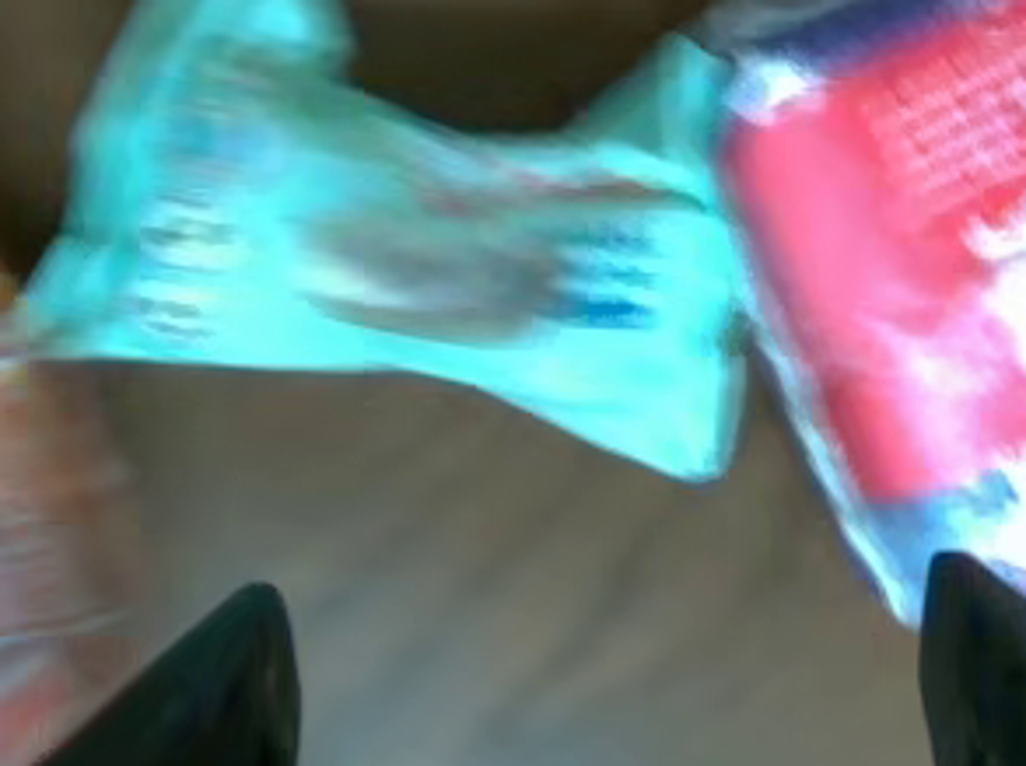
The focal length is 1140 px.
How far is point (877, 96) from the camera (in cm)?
18.8
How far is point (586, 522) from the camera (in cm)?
23.2
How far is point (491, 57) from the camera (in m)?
0.223
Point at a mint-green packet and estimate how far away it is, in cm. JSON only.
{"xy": [313, 236], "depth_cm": 17.2}
